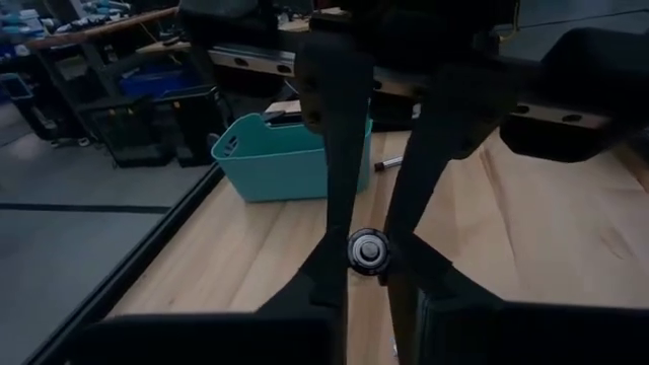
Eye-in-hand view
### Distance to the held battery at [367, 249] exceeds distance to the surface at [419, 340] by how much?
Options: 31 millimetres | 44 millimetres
31 millimetres

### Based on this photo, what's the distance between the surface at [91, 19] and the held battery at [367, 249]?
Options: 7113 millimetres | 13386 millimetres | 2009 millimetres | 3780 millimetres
3780 millimetres

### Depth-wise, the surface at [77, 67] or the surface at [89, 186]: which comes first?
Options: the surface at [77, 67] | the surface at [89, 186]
the surface at [89, 186]

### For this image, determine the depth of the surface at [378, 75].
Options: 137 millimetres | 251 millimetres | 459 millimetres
137 millimetres

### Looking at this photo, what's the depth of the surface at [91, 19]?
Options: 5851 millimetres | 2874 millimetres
2874 millimetres

